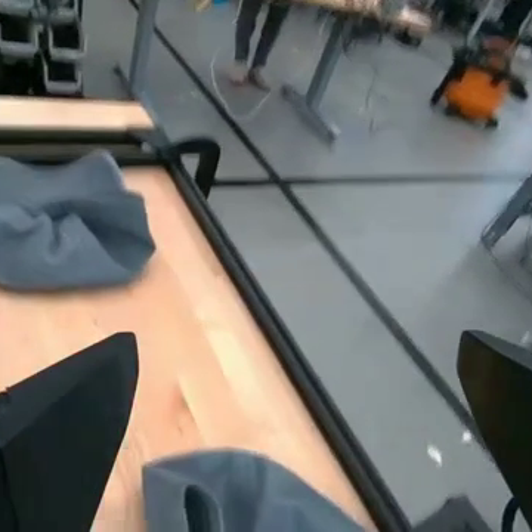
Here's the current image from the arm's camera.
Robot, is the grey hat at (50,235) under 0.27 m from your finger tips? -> nope
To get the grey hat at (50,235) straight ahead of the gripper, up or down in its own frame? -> down
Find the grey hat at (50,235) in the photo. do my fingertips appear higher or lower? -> lower
